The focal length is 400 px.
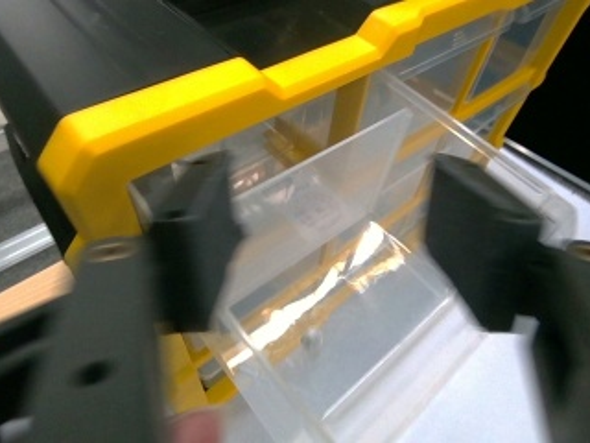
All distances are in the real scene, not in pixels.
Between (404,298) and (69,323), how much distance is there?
410 mm

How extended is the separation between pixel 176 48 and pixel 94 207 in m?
0.062

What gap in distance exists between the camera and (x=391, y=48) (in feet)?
0.544

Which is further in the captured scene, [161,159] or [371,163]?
[371,163]

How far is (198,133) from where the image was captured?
123mm

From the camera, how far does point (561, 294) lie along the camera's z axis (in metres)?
0.070

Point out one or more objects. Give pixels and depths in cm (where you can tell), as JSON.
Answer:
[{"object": "clear drawer", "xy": [351, 305]}, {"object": "yellow organizer", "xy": [194, 102], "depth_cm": 11.9}]

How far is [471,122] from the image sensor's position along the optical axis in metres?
0.332

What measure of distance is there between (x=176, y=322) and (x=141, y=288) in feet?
0.085

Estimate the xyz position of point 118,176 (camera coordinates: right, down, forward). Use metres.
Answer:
(-0.050, -0.013, 0.114)

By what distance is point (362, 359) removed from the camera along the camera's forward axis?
15.27 inches

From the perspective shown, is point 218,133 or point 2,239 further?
point 2,239

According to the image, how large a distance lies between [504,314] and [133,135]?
10.4 centimetres

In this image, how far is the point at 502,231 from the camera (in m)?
0.083

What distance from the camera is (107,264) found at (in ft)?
0.242

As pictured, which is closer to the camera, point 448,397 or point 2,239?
point 448,397

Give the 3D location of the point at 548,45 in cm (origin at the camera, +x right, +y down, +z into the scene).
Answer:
(22.1, -15.4, 33.9)

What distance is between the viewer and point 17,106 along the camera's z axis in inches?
5.16
